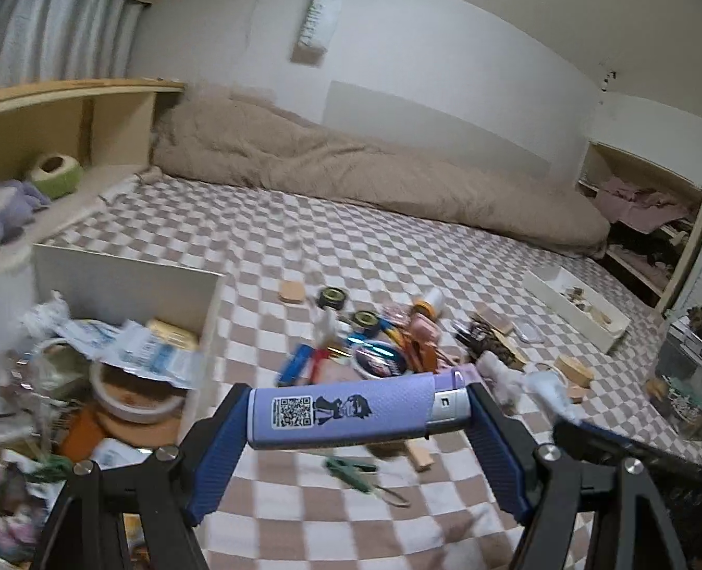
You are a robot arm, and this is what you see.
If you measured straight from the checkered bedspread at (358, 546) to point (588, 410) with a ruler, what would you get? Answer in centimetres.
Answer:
around 44.6 cm
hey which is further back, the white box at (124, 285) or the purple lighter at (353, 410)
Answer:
the white box
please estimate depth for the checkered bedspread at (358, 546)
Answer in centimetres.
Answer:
around 19.9 cm
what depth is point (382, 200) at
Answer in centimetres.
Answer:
around 103.2 cm
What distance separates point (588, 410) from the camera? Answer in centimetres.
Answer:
around 40.0 cm
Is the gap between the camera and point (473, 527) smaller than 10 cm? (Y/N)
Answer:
N
